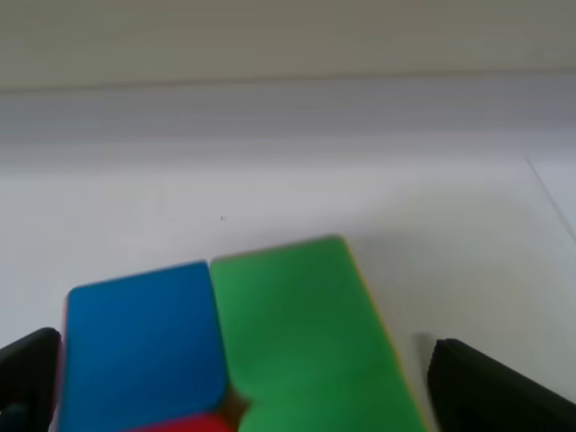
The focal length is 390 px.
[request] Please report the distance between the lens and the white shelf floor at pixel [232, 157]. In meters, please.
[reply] Roughly 0.238 meters.
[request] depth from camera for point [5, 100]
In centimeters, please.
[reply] It's roughly 27.0 centimeters from the lens.
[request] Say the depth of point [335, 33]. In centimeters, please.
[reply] About 25.3 centimeters.
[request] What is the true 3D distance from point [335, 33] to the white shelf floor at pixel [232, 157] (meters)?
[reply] Best guess: 0.104 meters.
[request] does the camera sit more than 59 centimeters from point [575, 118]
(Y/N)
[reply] N.
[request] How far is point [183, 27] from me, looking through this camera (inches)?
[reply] 9.5 inches or so.
